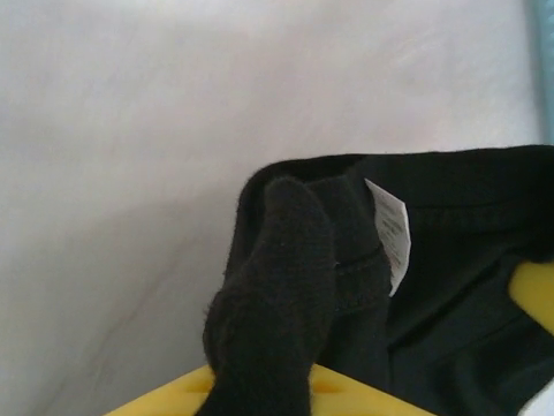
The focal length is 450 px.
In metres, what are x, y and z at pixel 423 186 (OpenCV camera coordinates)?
(0.044, -0.007, 0.138)

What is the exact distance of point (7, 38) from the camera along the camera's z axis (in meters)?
0.152

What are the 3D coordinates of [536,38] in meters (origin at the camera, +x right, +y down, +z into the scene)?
(0.238, -0.155, 0.424)

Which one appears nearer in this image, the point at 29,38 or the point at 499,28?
the point at 29,38

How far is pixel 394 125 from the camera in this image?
0.284m

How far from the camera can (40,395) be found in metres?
0.146

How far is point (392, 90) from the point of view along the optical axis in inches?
11.25

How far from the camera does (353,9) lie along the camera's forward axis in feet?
0.885

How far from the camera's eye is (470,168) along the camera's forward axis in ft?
0.454

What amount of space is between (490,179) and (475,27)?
10.92 inches

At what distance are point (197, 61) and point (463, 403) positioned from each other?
0.571 ft

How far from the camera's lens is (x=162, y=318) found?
17.6cm

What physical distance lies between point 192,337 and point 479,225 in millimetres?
116

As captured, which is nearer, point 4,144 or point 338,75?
point 4,144

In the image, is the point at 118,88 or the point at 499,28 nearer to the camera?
the point at 118,88

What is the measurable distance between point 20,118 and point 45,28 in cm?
3.5

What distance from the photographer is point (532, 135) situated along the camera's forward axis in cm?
41.0

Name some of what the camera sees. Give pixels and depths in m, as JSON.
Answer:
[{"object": "small white label", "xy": [393, 231], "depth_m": 0.124}]
